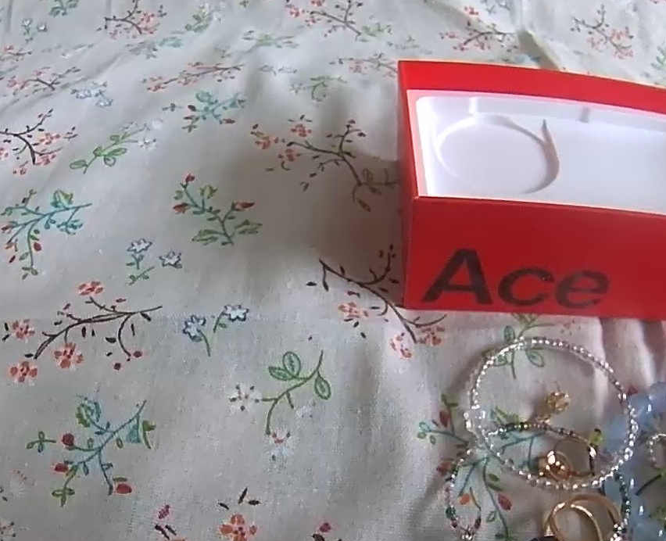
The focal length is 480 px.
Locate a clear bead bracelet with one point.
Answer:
[496, 363]

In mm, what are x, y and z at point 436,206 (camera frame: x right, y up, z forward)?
(33, 21, 183)

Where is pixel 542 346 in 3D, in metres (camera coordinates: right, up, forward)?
(0.081, -0.027, 0.209)

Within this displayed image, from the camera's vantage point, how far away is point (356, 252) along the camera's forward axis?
0.776ft

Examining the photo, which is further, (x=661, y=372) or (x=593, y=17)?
(x=593, y=17)

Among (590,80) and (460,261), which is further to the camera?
(590,80)

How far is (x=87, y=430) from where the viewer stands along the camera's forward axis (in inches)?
6.91

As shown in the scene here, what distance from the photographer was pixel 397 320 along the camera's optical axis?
21.7 centimetres

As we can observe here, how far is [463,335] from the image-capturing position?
0.699 feet

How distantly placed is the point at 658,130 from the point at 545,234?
0.113 metres

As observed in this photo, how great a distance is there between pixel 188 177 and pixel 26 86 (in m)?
0.191

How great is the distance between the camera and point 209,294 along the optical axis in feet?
0.709

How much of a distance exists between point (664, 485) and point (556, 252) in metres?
0.092

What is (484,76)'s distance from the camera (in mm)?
242

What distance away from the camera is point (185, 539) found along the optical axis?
0.505 feet

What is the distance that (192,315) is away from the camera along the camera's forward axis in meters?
0.209

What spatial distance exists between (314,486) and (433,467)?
0.039 m

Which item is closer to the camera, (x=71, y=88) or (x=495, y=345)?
(x=495, y=345)
